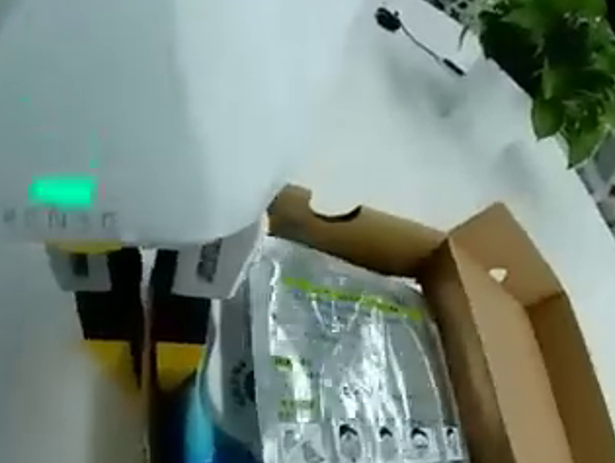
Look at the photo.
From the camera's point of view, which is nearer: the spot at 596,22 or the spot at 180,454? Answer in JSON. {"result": "spot at 180,454"}
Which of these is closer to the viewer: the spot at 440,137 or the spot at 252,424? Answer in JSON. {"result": "spot at 252,424"}
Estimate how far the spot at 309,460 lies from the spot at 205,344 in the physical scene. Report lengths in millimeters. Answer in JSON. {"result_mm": 63}
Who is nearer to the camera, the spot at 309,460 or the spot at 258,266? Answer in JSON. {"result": "spot at 309,460"}
